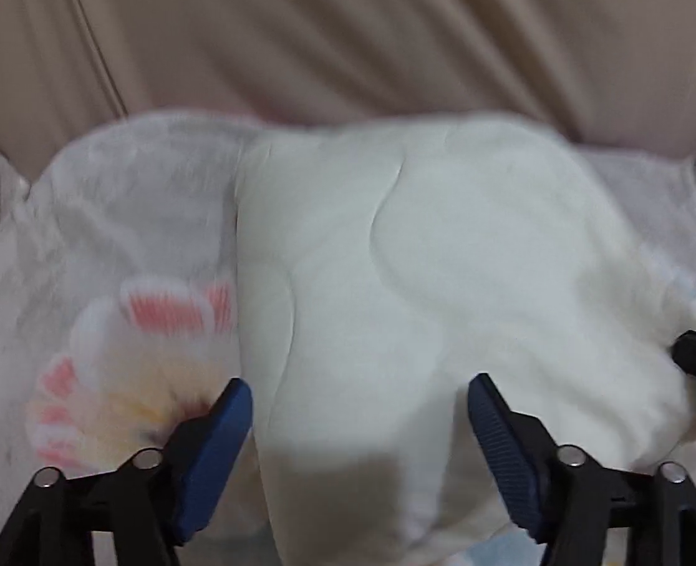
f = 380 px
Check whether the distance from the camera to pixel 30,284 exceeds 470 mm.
no
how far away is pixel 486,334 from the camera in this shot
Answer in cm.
Depth: 13.6 cm.
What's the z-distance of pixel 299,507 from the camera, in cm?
The camera is 11.4 cm from pixel 299,507.
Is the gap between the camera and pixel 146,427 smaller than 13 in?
yes
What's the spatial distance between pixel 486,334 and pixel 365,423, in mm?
I get 55 mm.
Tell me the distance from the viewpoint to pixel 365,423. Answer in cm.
12.1 cm, roughly.
